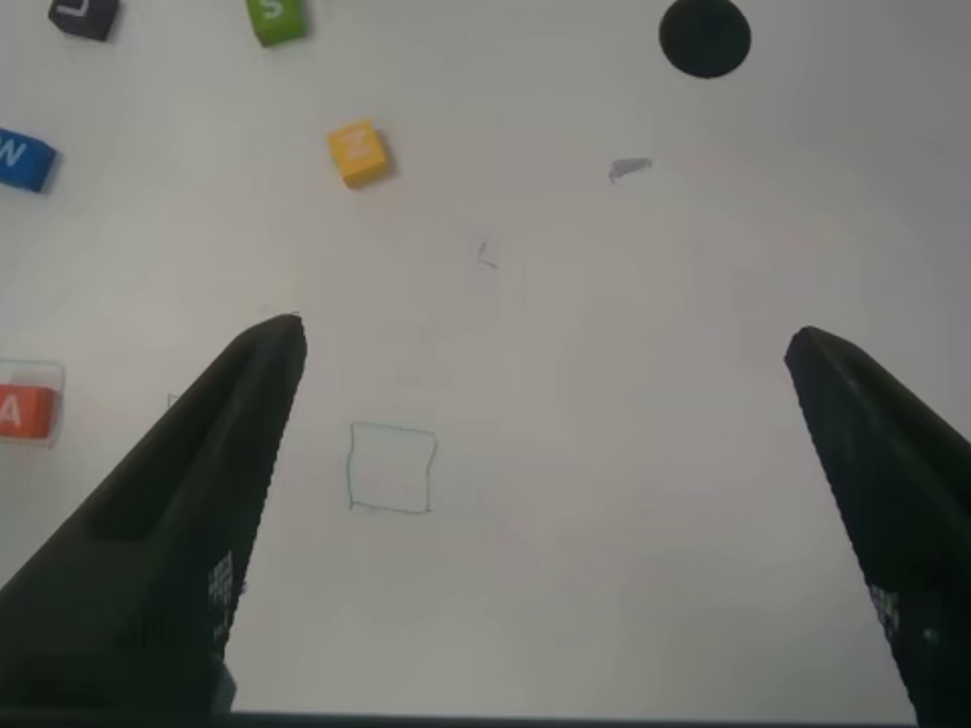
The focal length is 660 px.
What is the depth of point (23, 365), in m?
0.389
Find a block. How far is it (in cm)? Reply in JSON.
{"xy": [17, 162], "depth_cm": 38.9}
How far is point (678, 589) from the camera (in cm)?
37.8
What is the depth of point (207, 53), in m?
0.416
